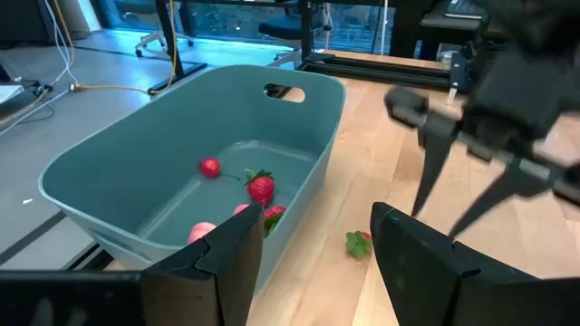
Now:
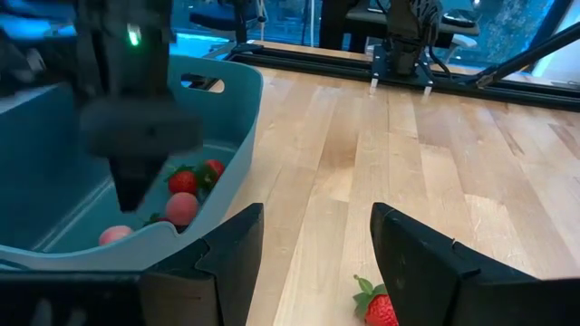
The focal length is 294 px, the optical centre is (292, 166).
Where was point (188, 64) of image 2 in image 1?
[269, 74]
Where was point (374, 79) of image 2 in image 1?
[453, 89]
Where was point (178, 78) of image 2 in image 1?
[261, 87]
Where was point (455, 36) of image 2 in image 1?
hidden
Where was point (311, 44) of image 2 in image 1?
[381, 52]
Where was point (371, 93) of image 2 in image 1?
[448, 104]
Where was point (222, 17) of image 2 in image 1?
[289, 27]
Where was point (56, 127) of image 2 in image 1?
[160, 130]
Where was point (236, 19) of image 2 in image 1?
[303, 28]
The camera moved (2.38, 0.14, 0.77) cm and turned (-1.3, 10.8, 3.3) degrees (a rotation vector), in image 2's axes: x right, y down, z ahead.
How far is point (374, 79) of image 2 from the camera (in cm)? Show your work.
In image 1: (453, 89)
Lens distortion: small
With the camera's turn undone = (453, 89) rotated by (1.3, -10.8, -3.3) degrees = (383, 81)
Parallax in x = 383 - 374 = 9 px, too small to triangulate
Depth ≈ 59.3 cm
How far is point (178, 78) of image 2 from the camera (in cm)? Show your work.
In image 1: (261, 87)
Lens distortion: small
With the camera's turn undone = (261, 87) rotated by (1.3, -10.8, -3.3) degrees = (198, 80)
Parallax in x = 198 - 178 = 20 px
Pixels from centre = 198 - 292 = -94 px
Depth = (focal length · move right - pixels from centre · move ahead) / parallax = (294 · 2.38 - (-94) · 0.77) / 20 = (699.72 - (-72.38)) / 20 = 772.1 / 20 = 38.6 cm
